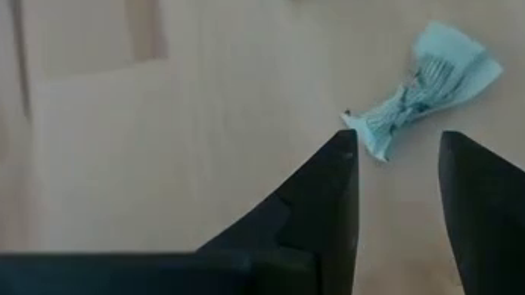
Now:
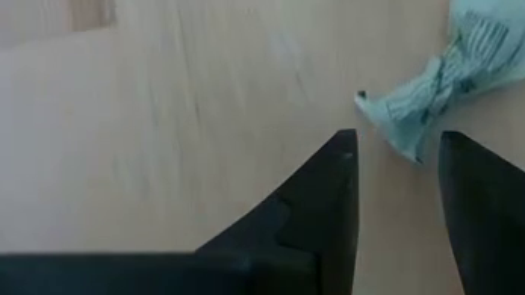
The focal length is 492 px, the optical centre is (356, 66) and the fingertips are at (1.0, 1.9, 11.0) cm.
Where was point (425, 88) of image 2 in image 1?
[393, 107]
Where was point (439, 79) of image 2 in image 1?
[403, 101]
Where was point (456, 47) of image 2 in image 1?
[415, 79]
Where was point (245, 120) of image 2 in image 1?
[262, 132]
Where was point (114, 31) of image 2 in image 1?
[166, 62]
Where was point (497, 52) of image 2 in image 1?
[444, 83]
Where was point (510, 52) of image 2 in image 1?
[454, 84]
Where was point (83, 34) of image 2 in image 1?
[143, 63]
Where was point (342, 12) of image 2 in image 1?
[333, 53]
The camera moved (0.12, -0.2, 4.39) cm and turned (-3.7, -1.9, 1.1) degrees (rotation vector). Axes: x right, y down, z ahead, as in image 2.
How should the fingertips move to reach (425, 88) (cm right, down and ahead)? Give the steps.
Same point in image 1: (393, 107)
Lens distortion: small
With the camera's turn undone = (393, 107) rotated by (3.7, 1.9, -1.1) degrees = (410, 74)
Disparity in x = 410 − 425 = -15 px
Pixels from centre = 410 − 356 = 54 px
Depth = (focal length × move right − pixels from centre × move ahead) / disparity = (492 × 0.12 − 54 × 4.39) / (-15) = (59.04 − 237.06) / (-15) = -178.02 / (-15) = 11.9 cm
Right of the camera = (x − centre x) × depth / focal length = (425 − 356) × 11.9 / 492 = 1.7 cm
Down from the camera = (y − centre y) × depth / focal length = (88 − 66) × 11.9 / 492 = 0.5 cm
From the fingertips = (right, down, depth) − fingertips = (1.7, 0.5, 11.9) − (1.0, 1.9, 11.0) = (0.7, -1.4, 0.9) cm
Between the fingers? maybe
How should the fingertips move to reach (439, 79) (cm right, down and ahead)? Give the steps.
Same point in image 1: (403, 101)
Lens distortion: small
With the camera's turn undone = (403, 101) rotated by (3.7, 1.9, -1.1) degrees = (420, 68)
Disparity in x = 420 − 439 = -19 px
Pixels from centre = 420 − 356 = 64 px
Depth = (focal length × move right − pixels from centre × move ahead) / disparity = (492 × 0.12 − 64 × 4.39) / (-19) = (59.04 − 280.96) / (-19) = -221.92 / (-19) = 11.7 cm
Right of the camera = (x − centre x) × depth / focal length = (439 − 356) × 11.7 / 492 = 2.0 cm
Down from the camera = (y − centre y) × depth / focal length = (79 − 66) × 11.7 / 492 = 0.3 cm
From the fingertips = (right, down, depth) − fingertips = (2.0, 0.3, 11.7) − (1.0, 1.9, 11.0) = (1.0, -1.6, 0.7) cm
Between the fingers? maybe
